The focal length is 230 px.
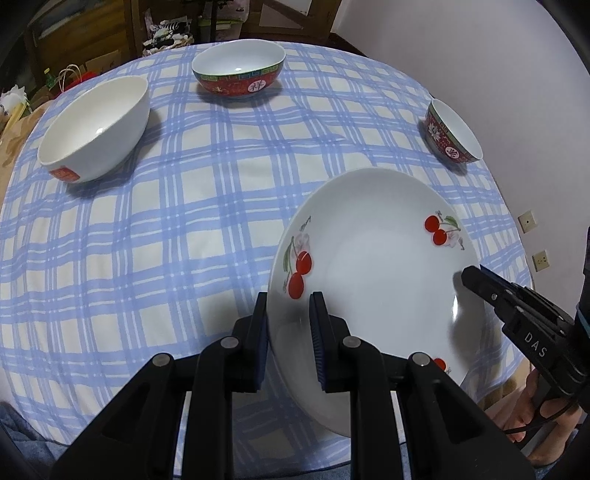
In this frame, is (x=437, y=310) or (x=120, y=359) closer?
(x=120, y=359)

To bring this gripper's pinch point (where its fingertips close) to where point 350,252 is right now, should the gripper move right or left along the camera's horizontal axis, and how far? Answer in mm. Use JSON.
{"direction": "right", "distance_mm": 40}

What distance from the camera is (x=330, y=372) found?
0.224ft

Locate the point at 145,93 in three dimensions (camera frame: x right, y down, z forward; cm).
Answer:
(-13.0, -13.0, 13.8)

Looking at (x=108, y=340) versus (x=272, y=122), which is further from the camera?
(x=272, y=122)

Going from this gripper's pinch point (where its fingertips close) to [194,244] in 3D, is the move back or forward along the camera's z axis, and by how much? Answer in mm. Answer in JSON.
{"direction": "forward", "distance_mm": 30}

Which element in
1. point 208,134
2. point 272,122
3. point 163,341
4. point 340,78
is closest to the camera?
point 163,341

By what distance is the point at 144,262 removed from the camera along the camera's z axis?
0.483ft

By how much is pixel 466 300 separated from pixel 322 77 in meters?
0.340

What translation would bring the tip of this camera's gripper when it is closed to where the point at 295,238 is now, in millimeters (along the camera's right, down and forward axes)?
(2, -36, -8)

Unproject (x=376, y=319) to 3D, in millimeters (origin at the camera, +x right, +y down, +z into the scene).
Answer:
(62, 57, 151)

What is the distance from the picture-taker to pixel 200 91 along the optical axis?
224 millimetres

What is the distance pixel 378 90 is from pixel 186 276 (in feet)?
1.251

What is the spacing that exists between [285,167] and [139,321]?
0.172 meters

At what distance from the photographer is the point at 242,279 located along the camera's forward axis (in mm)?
160

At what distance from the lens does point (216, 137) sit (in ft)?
0.624

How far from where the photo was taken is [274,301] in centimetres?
10.6

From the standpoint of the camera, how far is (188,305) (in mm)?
145

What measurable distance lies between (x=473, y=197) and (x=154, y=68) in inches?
20.69

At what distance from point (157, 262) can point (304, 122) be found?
7.82 inches

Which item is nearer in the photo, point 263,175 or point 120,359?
point 120,359

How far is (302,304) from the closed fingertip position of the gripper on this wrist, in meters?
0.007

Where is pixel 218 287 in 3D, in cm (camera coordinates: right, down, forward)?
(-5.3, 3.3, 15.4)

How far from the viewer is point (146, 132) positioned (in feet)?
0.618

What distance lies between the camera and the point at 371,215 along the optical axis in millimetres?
157

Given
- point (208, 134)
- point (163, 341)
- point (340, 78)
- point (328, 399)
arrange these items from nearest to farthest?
point (328, 399) → point (163, 341) → point (208, 134) → point (340, 78)

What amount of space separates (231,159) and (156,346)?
0.163 metres
